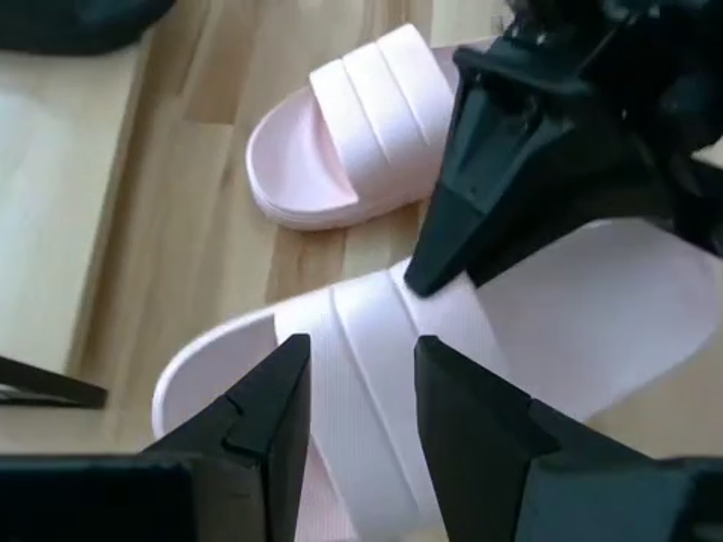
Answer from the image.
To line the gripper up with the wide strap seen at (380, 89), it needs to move 2cm to the right.
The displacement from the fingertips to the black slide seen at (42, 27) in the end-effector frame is 19cm to the left, 10cm up and 23cm forward.
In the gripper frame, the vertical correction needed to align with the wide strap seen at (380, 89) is 6cm up.
